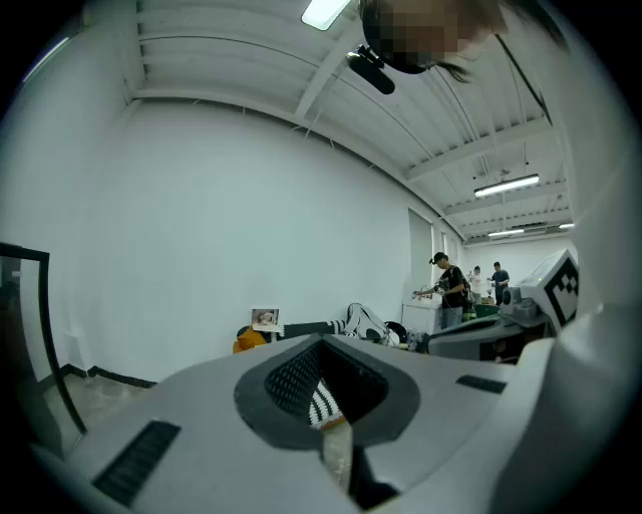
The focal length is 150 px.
Operator: Pixel (394, 177) or pixel (448, 224): which one is farther away from the camera?
Robot: pixel (448, 224)
Operator: Identify the one closer to the camera: pixel (438, 243) or pixel (289, 203).
Robot: pixel (289, 203)
Operator: Please tell me the depth of pixel (400, 178) as seen from the camera. Use feet.
Robot: 6.8
Operator: Pixel (262, 222) — depth? Use feet.
Robot: 4.0
